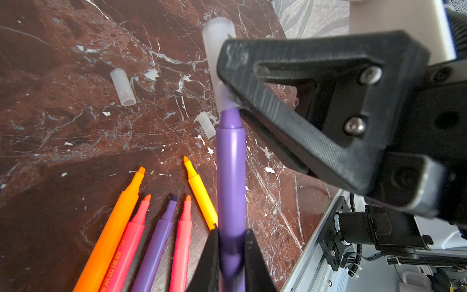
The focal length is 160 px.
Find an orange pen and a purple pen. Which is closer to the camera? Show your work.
Orange pen: at (90, 281), depth ≈ 12.1 cm
Purple pen: at (149, 265), depth ≈ 14.7 cm
Depths: 12.1 < 14.7
Answer: orange pen
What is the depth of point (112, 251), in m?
0.135
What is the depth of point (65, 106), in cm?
15.1
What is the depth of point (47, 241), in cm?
12.2
